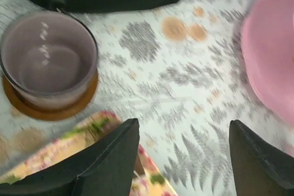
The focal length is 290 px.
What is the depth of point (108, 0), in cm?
38.1
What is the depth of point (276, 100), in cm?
48.8
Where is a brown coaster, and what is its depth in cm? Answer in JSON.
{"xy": [51, 106], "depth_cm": 33.5}
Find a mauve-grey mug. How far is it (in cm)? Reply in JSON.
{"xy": [49, 59], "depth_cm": 35.5}
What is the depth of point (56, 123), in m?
0.353
